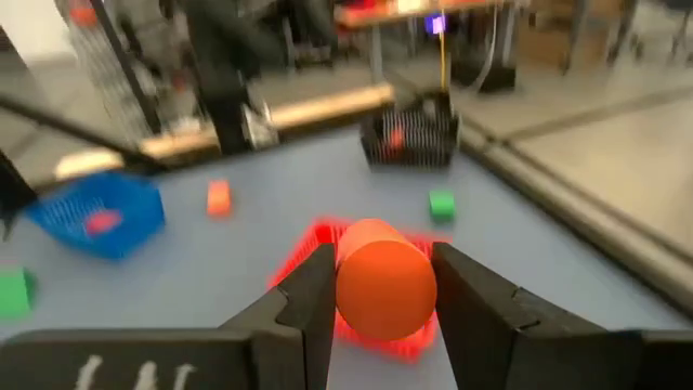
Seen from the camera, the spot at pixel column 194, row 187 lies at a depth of 59 cm.
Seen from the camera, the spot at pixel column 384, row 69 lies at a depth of 357 cm.
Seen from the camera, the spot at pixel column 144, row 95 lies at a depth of 237 cm.
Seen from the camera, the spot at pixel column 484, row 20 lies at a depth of 343 cm.
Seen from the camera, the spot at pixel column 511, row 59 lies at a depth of 330 cm.
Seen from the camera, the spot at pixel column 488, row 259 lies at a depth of 39 cm.
